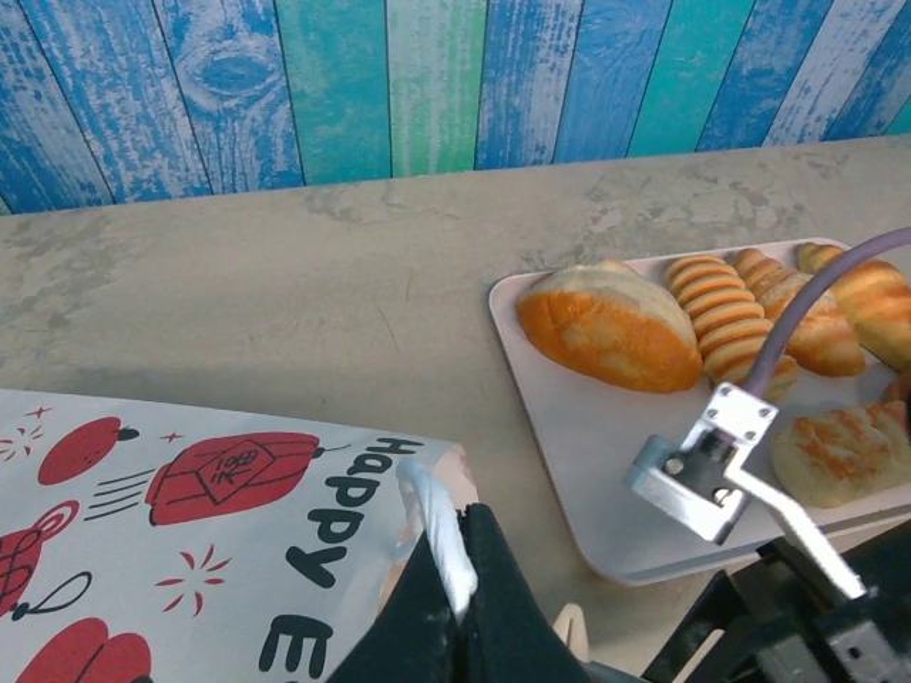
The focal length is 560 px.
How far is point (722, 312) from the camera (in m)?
0.443
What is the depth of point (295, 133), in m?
0.557
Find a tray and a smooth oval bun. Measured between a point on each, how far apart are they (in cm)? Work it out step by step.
Tray: pixel (592, 426), depth ≈ 41.1 cm
Smooth oval bun: pixel (602, 320), depth ≈ 40.9 cm
Difference in the image plane ≈ 7.8 cm
Depth difference = 41.1 − 40.9 = 0.2 cm
Distance = √(difference in the image plane² + depth difference²) = √(7.8² + 0.2²) = 7.8 cm
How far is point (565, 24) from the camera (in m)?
0.538
